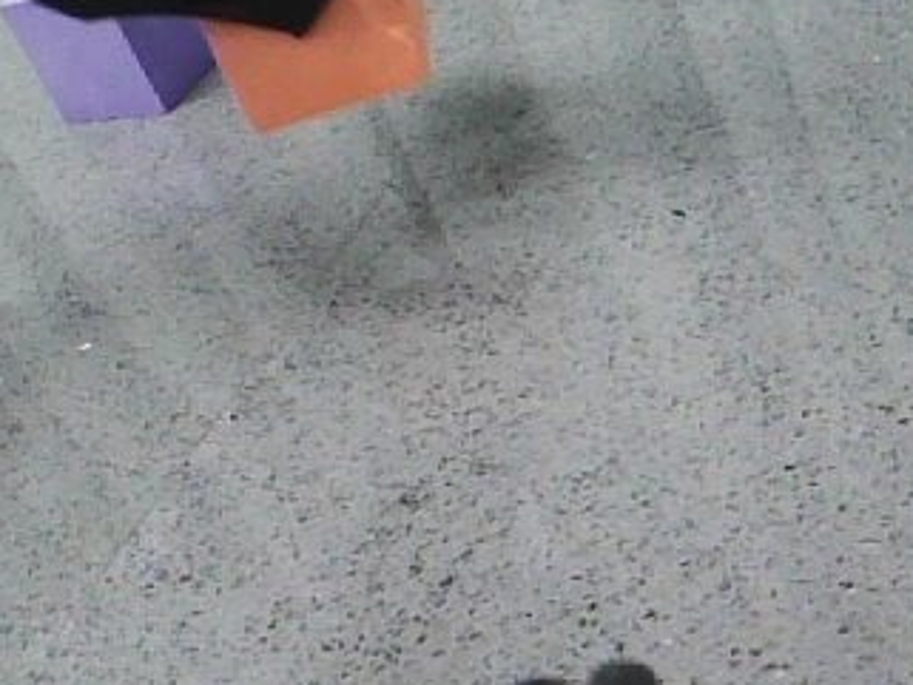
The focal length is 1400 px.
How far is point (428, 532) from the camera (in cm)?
36.4
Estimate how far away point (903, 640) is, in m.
0.296
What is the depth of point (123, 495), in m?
0.415
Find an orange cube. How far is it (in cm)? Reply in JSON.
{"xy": [362, 52], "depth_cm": 42.9}
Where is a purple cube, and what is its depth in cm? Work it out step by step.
Pixel: (115, 66)
Edge pixels: (28, 55), (200, 79)
Apparent size = √((200 − 28)² + (79 − 55)²) = 174 px
Real size ≈ 7.6 cm
Depth = focal length × real size / apparent size = 1400 × 7.6 / 174 = 61.1 cm
